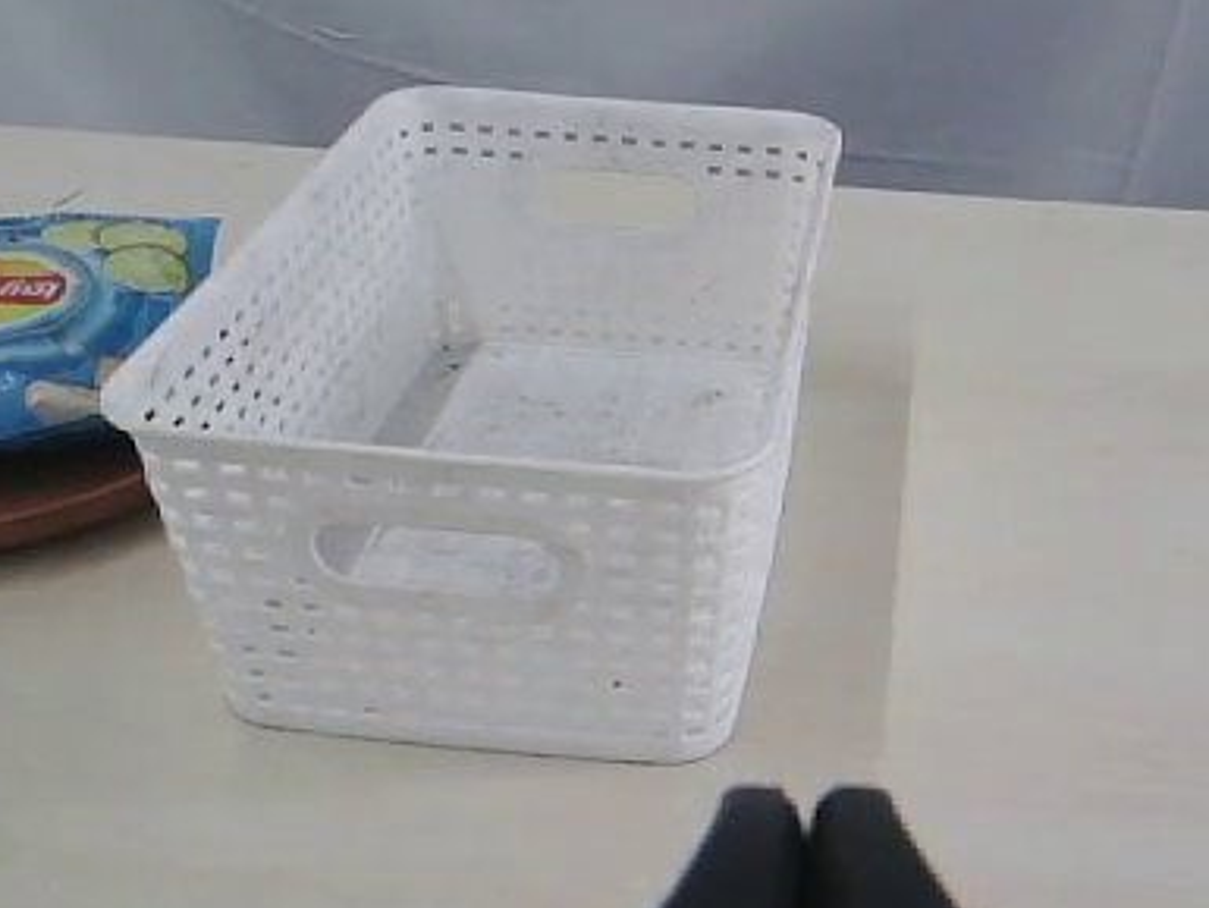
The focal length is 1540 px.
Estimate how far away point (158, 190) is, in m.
0.648
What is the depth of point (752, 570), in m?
0.351
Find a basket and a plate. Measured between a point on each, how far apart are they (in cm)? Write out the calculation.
Basket: at (617, 271), depth ≈ 53.1 cm
Plate: at (1, 501), depth ≈ 44.5 cm
Offset across the image ≈ 18.5 cm
Depth offset = 53.1 − 44.5 = 8.6 cm
Straight-line distance = √(offset across the image² + depth offset²) = √(18.5² + 8.6²) = 20.4 cm
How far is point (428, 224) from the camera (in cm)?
52.4
